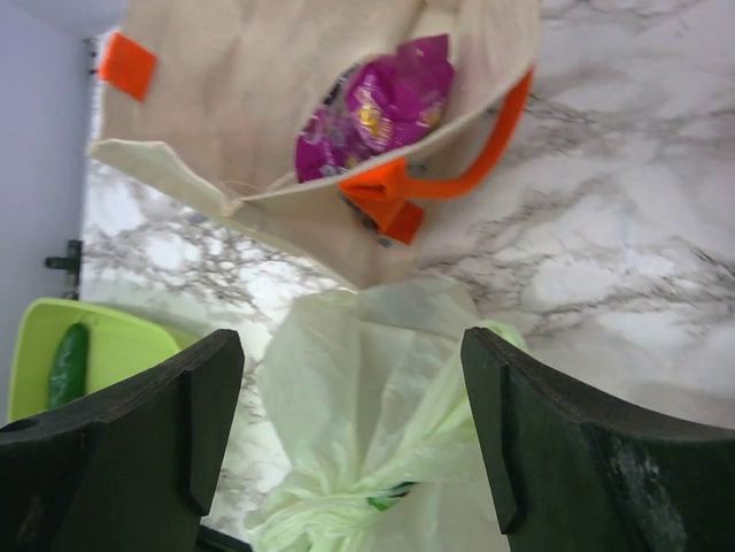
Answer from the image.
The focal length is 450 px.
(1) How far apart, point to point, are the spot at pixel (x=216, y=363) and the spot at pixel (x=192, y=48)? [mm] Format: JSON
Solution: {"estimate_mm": 337}
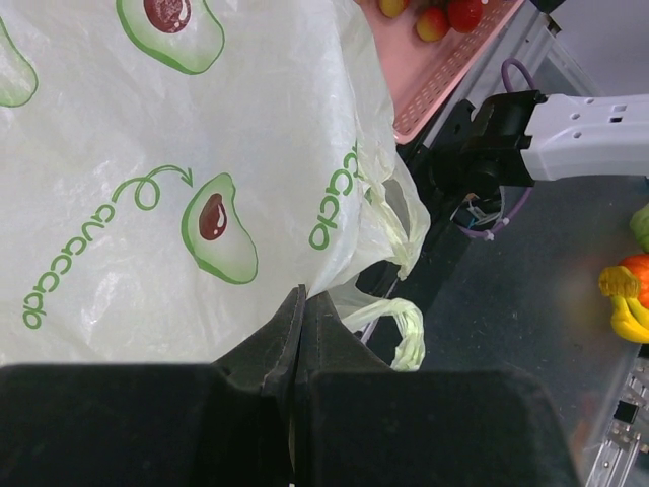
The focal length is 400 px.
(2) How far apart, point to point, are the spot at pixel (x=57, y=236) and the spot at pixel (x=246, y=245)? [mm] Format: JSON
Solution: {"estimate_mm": 124}
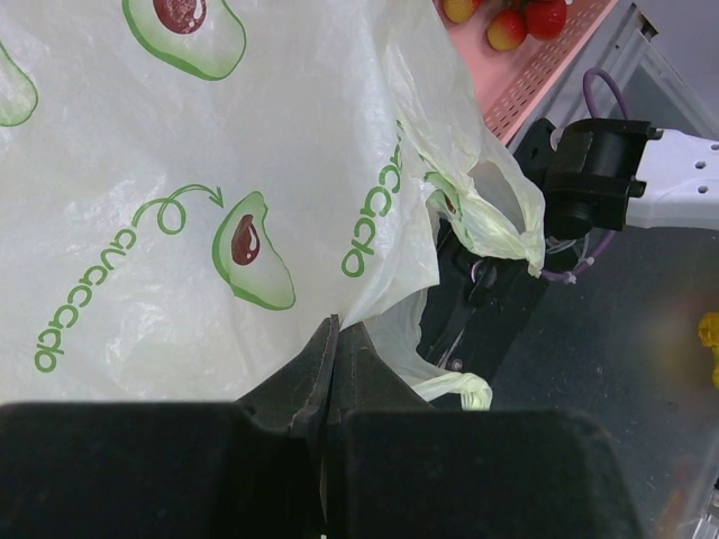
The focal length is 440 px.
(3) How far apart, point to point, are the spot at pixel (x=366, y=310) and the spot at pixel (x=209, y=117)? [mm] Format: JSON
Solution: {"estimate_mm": 134}
